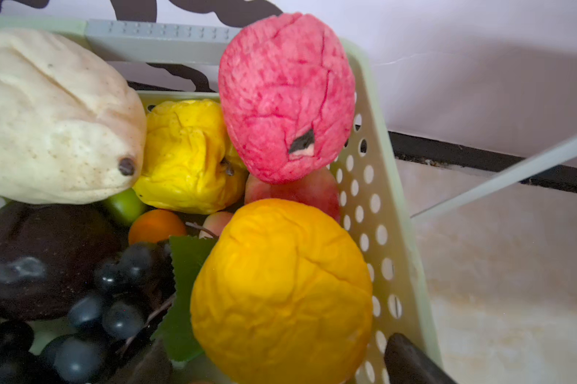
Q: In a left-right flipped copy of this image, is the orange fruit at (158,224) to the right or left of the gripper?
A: right
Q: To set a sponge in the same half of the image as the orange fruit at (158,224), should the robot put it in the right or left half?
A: left
